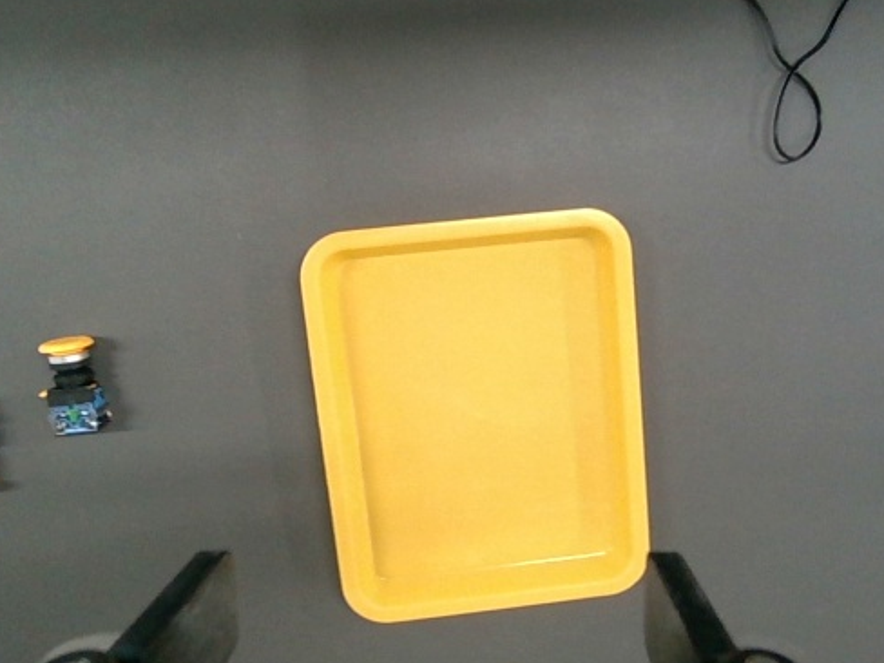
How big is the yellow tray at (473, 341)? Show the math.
True size ≈ 33.3 cm
Opposite edges: (461, 221), (500, 607)
Apparent size = √((500 - 461)² + (607 - 221)²) = 388 px
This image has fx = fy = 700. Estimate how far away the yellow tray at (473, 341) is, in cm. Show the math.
Depth = focal length × true size / apparent size = 700 × 33.3 / 388 = 60.1 cm
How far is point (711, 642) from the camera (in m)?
0.114
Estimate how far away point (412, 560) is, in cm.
62.3
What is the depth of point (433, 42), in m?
0.563
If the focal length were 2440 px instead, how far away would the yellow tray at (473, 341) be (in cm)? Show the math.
Depth = focal length × true size / apparent size = 2440 × 33.3 / 388 = 209.4 cm
